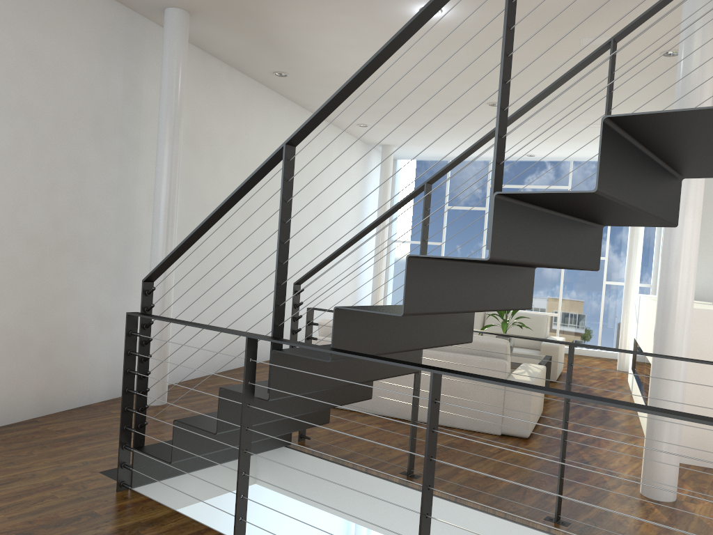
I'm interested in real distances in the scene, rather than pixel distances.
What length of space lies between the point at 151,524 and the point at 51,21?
8.63 ft

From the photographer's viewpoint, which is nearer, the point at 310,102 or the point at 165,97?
the point at 165,97

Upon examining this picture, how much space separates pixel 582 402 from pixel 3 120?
4266mm

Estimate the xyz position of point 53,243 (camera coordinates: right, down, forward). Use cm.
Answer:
(-165, -22, 337)

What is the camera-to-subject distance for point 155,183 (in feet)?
12.3

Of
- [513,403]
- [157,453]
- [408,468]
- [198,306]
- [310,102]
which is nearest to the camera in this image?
[157,453]

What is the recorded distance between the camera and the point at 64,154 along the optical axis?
3391mm

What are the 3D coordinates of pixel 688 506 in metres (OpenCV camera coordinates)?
(1.46, 0.98, 2.71)

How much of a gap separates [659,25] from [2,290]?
3.79 m

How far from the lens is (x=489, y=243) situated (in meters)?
1.54

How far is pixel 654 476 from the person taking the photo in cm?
276

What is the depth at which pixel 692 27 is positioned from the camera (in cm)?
269

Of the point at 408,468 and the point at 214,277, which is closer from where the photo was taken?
the point at 408,468

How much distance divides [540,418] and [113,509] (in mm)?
2854

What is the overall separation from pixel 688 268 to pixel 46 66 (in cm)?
331

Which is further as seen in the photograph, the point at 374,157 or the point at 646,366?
the point at 374,157

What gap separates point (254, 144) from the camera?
5184 millimetres

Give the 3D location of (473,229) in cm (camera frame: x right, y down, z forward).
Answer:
(156, -72, 819)

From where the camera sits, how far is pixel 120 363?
12.8ft

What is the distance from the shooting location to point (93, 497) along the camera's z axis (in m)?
2.36

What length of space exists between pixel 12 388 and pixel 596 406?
3.91 metres

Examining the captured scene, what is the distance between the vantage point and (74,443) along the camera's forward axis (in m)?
2.97

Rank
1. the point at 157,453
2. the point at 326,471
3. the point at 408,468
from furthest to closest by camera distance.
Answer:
the point at 326,471, the point at 408,468, the point at 157,453
